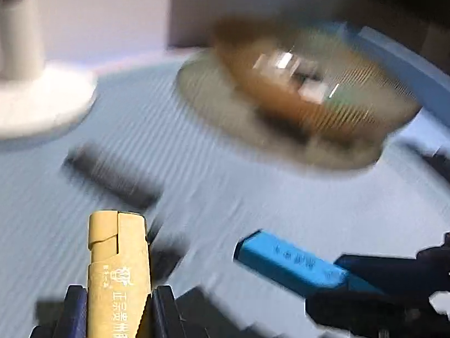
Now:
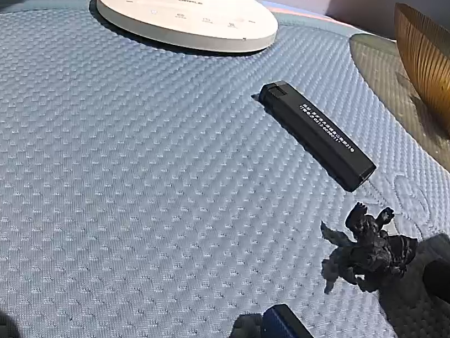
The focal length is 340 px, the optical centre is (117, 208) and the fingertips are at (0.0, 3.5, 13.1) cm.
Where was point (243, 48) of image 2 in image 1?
[63, 122]
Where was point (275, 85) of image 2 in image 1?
[75, 151]
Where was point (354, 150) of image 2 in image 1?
[133, 191]
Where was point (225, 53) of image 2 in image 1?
[51, 130]
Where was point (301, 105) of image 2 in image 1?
[96, 163]
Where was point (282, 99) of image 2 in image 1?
[82, 162]
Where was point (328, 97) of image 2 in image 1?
[135, 140]
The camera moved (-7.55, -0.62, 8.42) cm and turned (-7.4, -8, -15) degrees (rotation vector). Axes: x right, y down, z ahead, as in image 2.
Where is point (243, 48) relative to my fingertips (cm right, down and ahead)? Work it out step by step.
Match in image 1: (63, 122)
Lens distortion: too large to triangulate
Depth ≈ 21.2 cm
Right of the camera ≈ 9.0 cm
Down from the camera ≈ -11.4 cm
From the fingertips = (right, down, depth) − fingertips = (9.0, -11.4, 21.2) − (0.0, 3.5, 13.1) = (9.0, -14.9, 8.1) cm
Between the fingers? no
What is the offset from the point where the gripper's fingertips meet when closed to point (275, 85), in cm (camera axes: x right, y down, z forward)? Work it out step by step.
Match in image 1: (75, 151)
Lens distortion: too large to triangulate
Depth ≈ 18.3 cm
Right of the camera ≈ 9.7 cm
Down from the camera ≈ -7.5 cm
From the fingertips = (right, down, depth) − fingertips = (9.7, -7.5, 18.3) − (0.0, 3.5, 13.1) = (9.7, -11.0, 5.2) cm
Between the fingers? no
